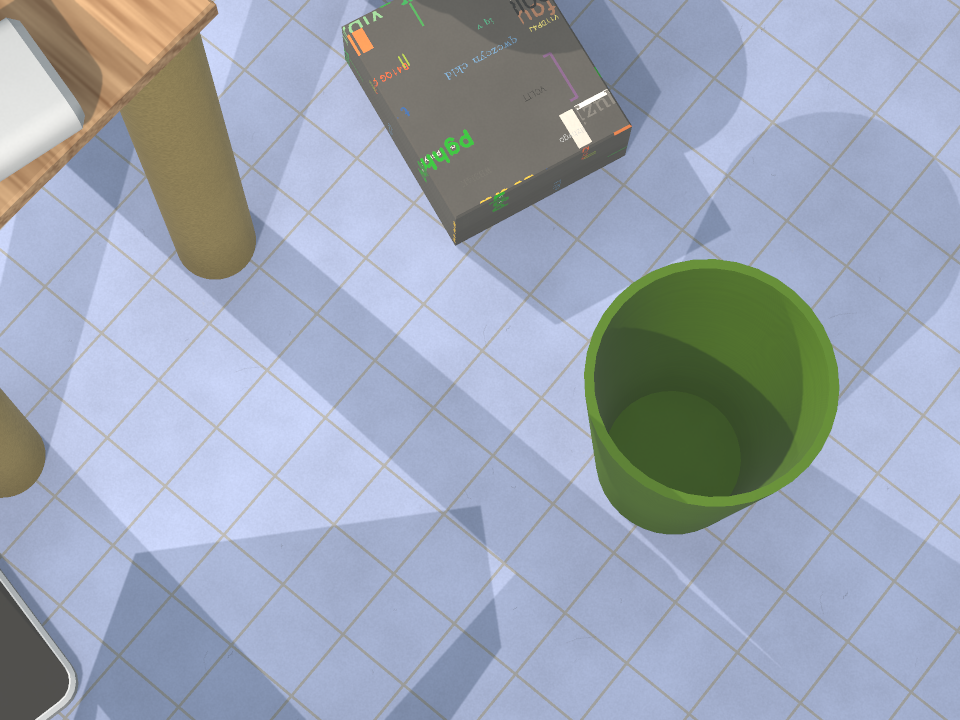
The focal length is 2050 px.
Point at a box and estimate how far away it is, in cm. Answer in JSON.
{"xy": [485, 103], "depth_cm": 73.2}
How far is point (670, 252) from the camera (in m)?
0.752
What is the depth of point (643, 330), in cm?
66.7
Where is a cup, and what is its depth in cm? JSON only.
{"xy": [706, 393], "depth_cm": 72.8}
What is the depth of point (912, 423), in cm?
73.7
